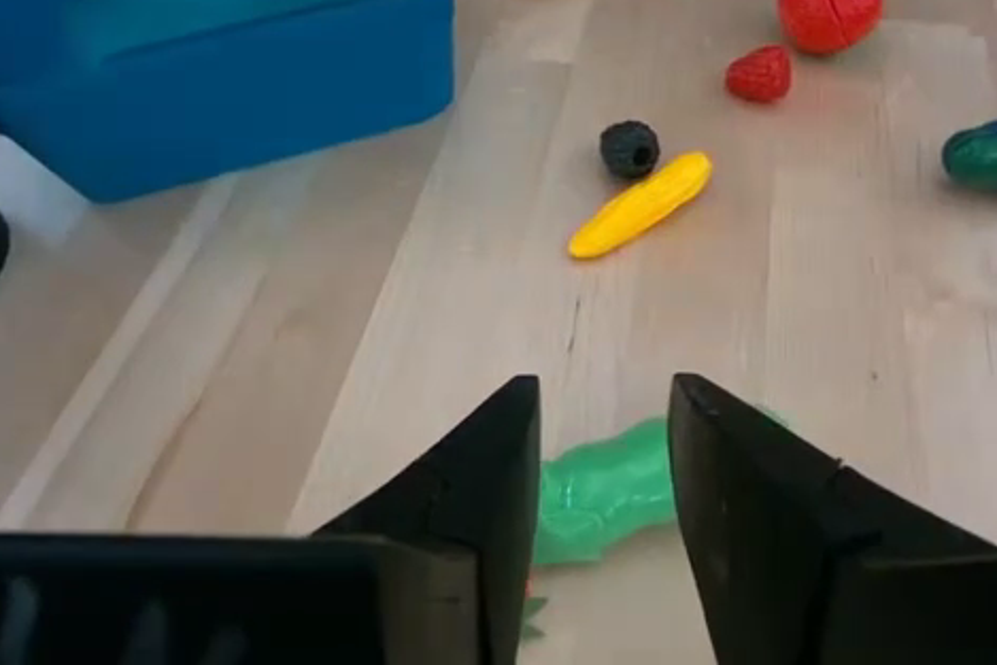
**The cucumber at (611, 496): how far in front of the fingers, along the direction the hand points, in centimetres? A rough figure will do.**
6 centimetres

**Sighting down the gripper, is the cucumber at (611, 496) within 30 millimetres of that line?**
no

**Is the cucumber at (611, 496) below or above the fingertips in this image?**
below

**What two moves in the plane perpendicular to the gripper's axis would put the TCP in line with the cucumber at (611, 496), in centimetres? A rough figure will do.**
1 centimetre right, 6 centimetres down

